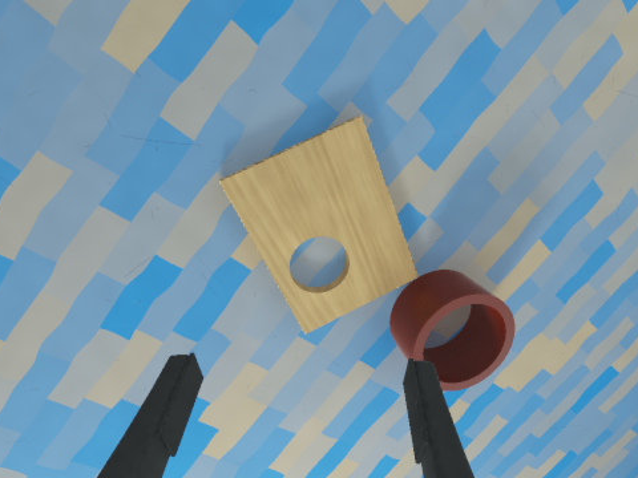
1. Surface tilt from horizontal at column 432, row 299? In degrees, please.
90
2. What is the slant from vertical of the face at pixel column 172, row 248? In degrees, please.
90
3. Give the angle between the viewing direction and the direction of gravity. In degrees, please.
22
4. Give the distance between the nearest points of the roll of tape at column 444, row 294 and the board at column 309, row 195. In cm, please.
0.7
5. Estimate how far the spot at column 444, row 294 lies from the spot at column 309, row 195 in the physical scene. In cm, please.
13.3
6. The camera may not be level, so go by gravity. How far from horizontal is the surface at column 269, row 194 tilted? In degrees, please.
0
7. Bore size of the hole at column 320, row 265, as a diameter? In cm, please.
4.8
